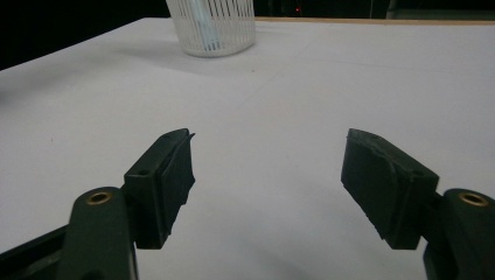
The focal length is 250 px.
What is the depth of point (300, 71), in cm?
29.8
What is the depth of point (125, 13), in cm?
85.4
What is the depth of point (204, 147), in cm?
21.4
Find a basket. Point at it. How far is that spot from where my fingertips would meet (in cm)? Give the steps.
Where the fingertips would meet: at (267, 154), depth ≈ 11.2 cm
Basket: at (213, 27), depth ≈ 33.6 cm
Forward = object depth - fingertip depth = 33.6 - 11.2 = 22.4 cm
Right of the fingertips ≈ -5.4 cm
Down from the fingertips ≈ -15.6 cm
Distance = sqrt(forward^2 + right^2 + down^2) = sqrt(22.4^2 + (-5.4)^2 + (-15.6)^2) = 27.8 cm
